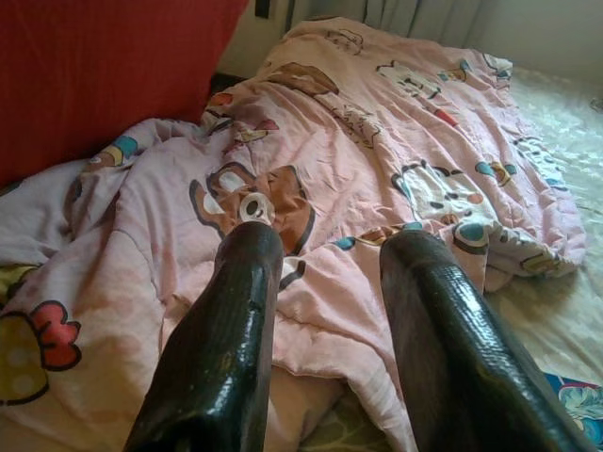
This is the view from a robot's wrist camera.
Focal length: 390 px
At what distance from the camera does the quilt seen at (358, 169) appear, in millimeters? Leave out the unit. 658
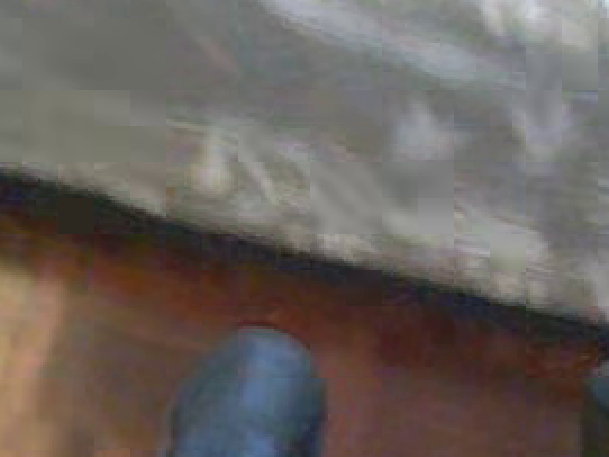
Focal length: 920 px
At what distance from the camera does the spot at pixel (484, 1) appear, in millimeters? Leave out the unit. 301
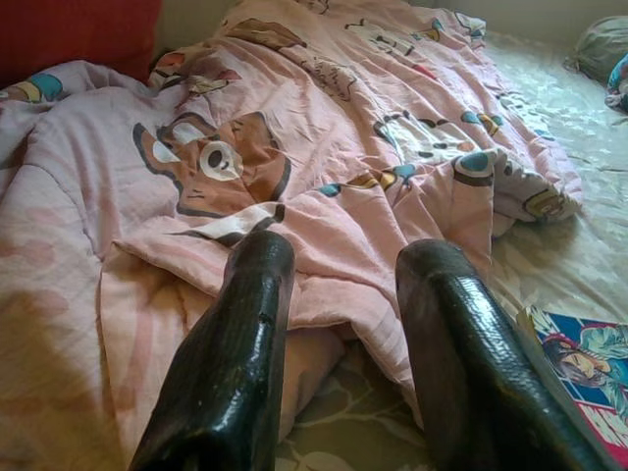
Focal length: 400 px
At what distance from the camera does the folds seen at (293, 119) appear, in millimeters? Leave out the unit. 568
